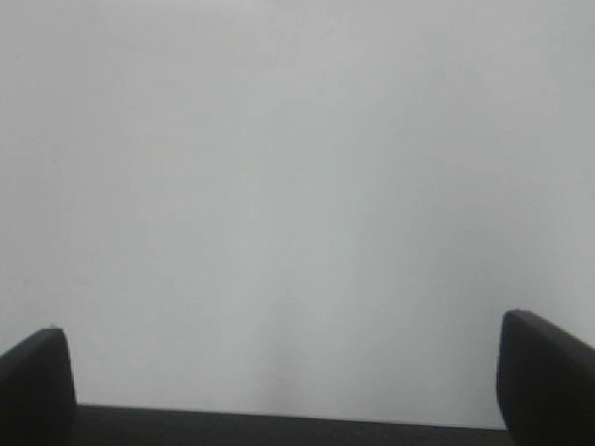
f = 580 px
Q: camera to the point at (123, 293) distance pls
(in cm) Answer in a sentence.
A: The estimated depth of the point at (123, 293) from the camera is 32.3 centimeters.
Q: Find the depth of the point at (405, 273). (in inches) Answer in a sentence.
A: Seen from the camera, the point at (405, 273) lies at a depth of 13.8 inches.
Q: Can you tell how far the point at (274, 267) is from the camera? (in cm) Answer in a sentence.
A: In camera coordinates, the point at (274, 267) has a depth of 33.9 centimeters.
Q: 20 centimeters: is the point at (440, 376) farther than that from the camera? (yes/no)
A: Yes.
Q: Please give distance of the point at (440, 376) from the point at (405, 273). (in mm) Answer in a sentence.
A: The actual distance between the point at (440, 376) and the point at (405, 273) is close to 60 millimeters.
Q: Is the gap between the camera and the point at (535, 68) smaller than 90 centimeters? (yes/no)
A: Yes.
